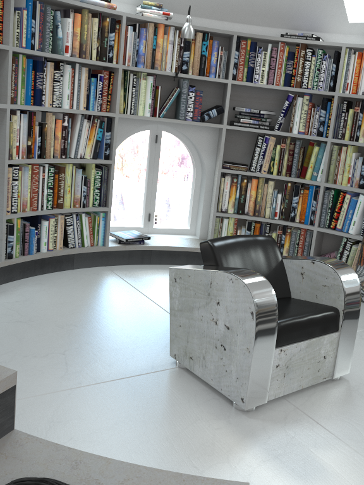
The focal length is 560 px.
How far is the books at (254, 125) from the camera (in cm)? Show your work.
Edge pixels: (229, 122), (274, 128)
Real size ≈ 40.0 cm
Apparent size = √((274 − 229)² + (128 − 122)²) = 45 px
Depth = focal length × real size ÷ apparent size = 560 × 40.0 ÷ 45 = 497.8 cm
